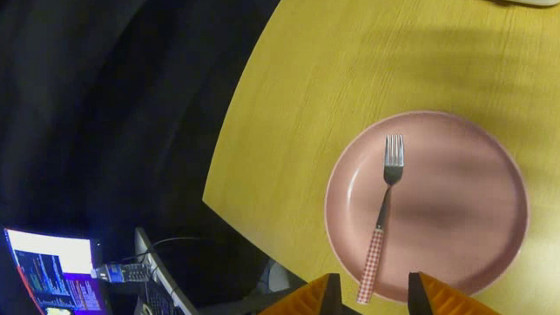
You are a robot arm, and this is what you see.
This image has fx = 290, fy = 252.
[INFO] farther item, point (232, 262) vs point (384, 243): point (232, 262)
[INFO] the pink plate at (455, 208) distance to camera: 222 mm
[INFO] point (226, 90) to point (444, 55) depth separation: 677 mm
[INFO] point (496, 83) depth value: 213 mm
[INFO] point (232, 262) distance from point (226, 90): 809 mm
